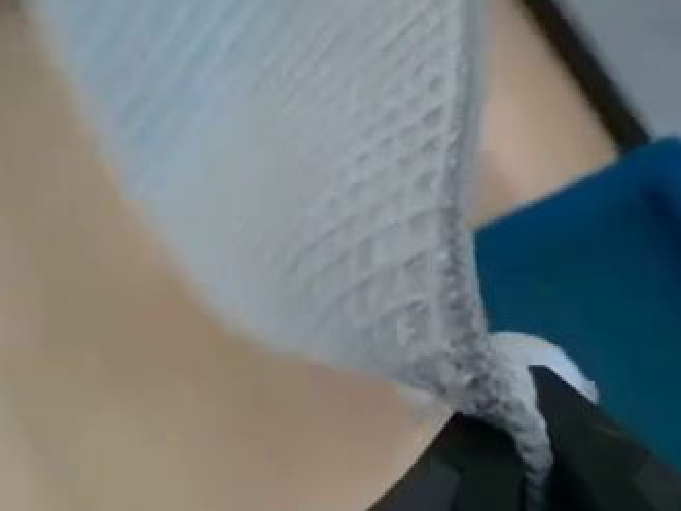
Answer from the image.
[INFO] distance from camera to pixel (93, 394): 0.392m.
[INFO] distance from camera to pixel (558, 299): 0.434m.
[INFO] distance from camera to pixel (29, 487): 0.372m.
